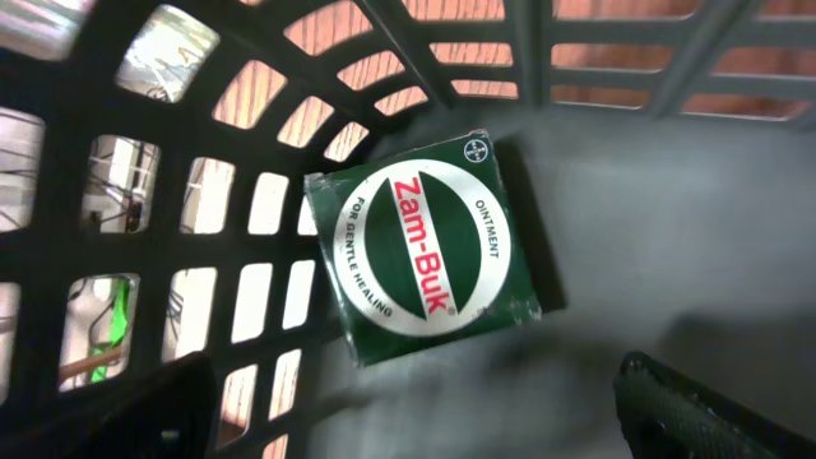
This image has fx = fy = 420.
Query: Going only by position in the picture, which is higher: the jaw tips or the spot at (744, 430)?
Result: The jaw tips are higher in the picture.
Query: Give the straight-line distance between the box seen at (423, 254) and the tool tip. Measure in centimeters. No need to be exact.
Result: The gap is 4 cm.
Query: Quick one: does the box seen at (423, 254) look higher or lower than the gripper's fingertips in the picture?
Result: In the picture, the box seen at (423, 254) appears higher than the gripper's fingertips.
